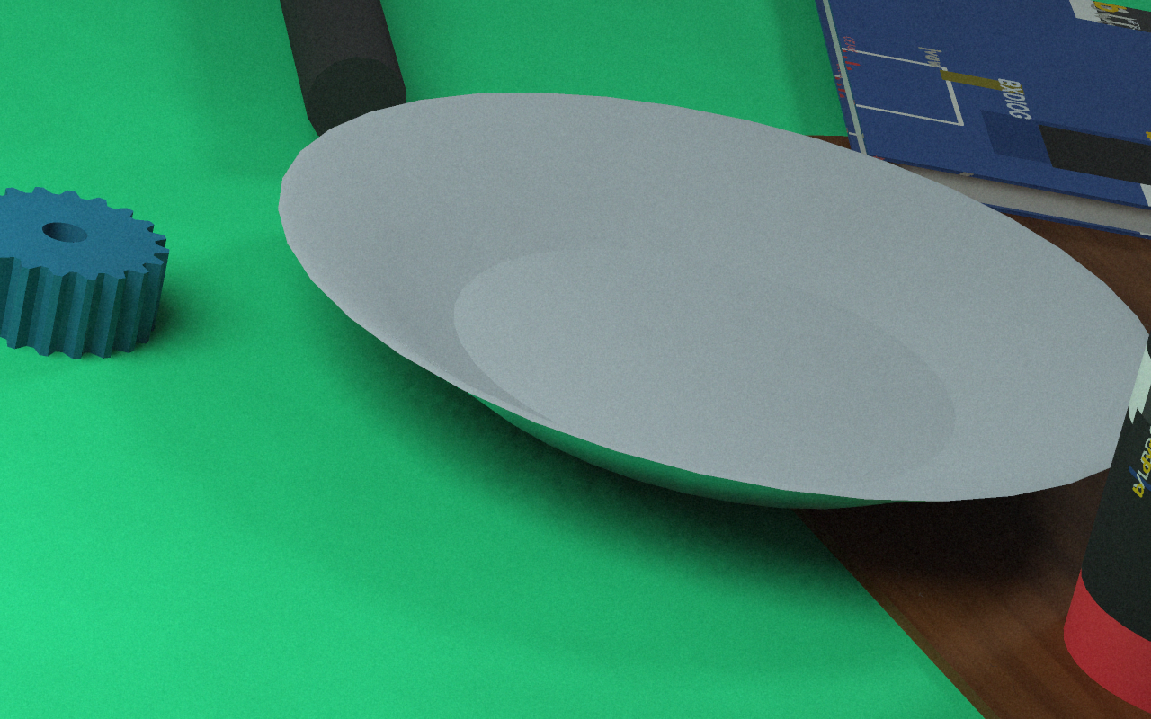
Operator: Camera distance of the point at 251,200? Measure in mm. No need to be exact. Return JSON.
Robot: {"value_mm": 1088}
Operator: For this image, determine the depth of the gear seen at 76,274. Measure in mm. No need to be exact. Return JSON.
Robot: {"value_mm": 984}
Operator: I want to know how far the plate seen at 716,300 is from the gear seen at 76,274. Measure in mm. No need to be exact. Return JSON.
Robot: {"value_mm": 167}
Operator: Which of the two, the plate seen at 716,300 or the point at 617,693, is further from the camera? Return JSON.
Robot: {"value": "plate seen at 716,300"}
